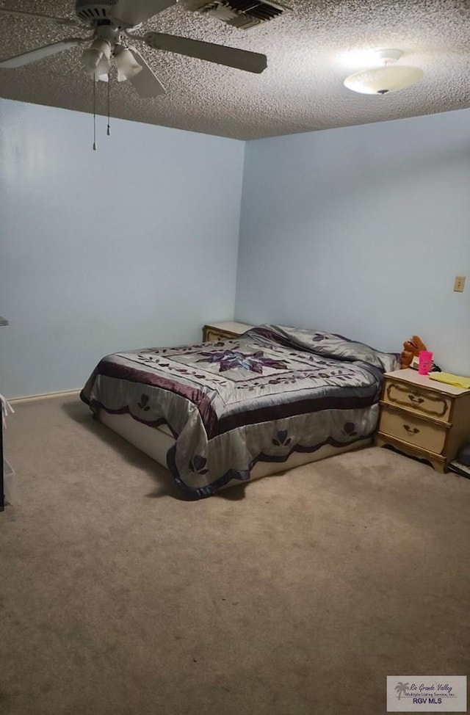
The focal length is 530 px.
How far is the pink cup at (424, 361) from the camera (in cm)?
352.5
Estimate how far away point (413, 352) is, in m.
3.72
